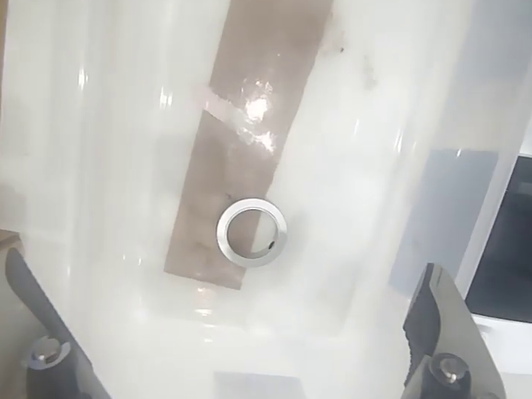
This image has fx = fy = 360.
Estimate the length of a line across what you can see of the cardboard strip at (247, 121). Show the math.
Actual size: about 5.9 cm
Edge pixels: (203, 110), (288, 132)
Size in the image = sqrt((288 - 203)^2 + (132 - 110)^2) = 88 px
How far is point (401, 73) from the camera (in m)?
0.23
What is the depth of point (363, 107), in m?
0.24
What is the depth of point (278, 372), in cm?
29.2
